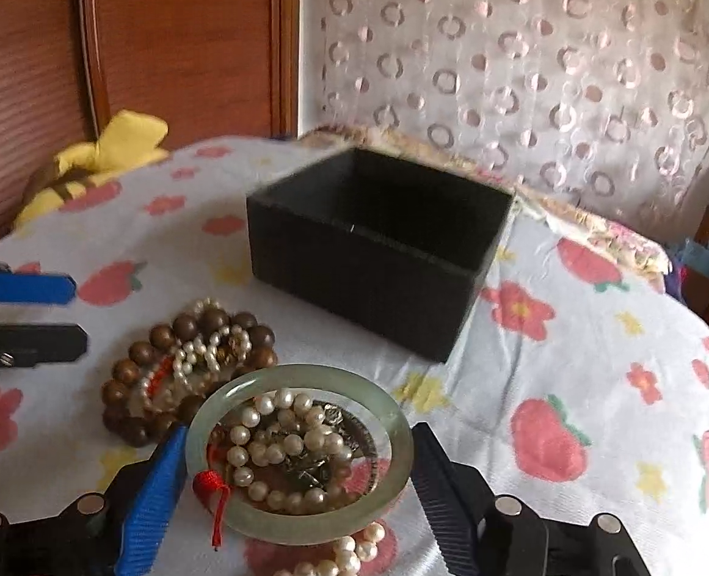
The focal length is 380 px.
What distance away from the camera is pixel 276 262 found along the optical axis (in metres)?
0.207

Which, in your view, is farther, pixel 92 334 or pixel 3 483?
pixel 92 334

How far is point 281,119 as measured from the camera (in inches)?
52.22

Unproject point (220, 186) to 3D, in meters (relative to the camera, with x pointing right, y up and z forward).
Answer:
(-0.125, 0.101, 0.339)

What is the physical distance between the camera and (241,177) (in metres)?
0.361

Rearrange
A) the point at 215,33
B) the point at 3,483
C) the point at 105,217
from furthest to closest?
the point at 215,33
the point at 105,217
the point at 3,483

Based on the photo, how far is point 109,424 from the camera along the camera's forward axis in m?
0.129

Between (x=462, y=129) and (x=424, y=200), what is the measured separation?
1.892 m

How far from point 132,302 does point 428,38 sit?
2.080m

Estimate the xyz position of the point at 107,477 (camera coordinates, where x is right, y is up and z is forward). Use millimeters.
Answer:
(-100, -76, 115)

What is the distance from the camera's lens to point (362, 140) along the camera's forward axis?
1.252 metres

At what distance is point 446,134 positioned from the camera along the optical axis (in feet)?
6.380

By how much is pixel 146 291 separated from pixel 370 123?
2.152 m

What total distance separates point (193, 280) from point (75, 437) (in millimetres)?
122

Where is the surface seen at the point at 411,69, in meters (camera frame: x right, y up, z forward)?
(0.351, 1.213, 1.819)

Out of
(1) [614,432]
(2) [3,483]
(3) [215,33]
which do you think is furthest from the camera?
(3) [215,33]

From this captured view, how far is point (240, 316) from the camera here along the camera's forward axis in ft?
0.595

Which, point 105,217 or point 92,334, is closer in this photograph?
point 92,334

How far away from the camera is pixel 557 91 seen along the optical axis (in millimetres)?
1521

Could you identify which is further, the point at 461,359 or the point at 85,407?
the point at 461,359

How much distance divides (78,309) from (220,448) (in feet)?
0.482

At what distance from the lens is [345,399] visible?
14.3 centimetres

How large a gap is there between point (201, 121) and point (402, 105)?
1.336m
